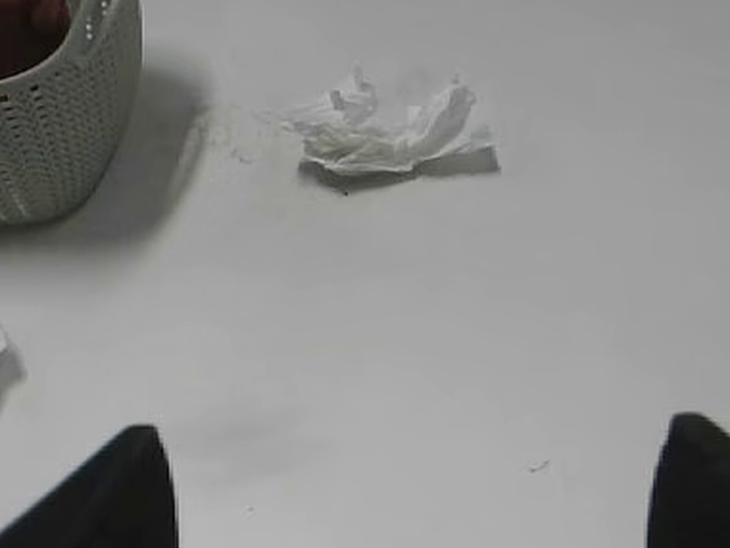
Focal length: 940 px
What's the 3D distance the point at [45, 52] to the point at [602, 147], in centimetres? 26.5 centimetres
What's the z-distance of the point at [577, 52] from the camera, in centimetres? 52.5 centimetres
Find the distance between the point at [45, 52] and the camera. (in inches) 16.8 inches
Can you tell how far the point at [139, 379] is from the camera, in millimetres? 393 millimetres
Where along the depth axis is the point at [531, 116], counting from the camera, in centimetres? 49.1 centimetres
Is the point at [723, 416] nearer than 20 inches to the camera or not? Yes
